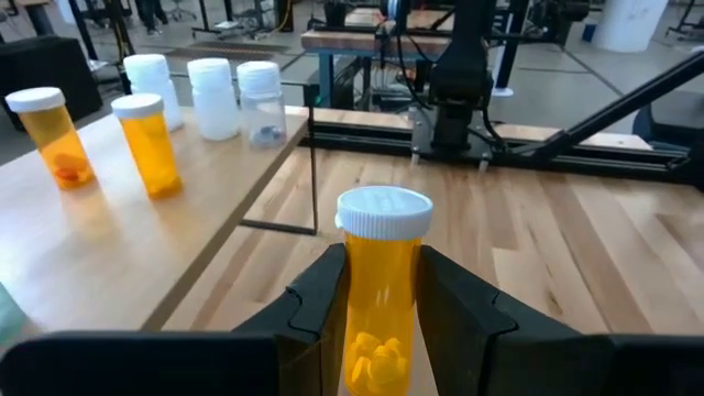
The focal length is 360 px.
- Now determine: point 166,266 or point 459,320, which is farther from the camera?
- Point 166,266
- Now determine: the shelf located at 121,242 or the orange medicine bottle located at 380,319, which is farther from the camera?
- The shelf
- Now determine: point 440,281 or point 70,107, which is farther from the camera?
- Point 70,107
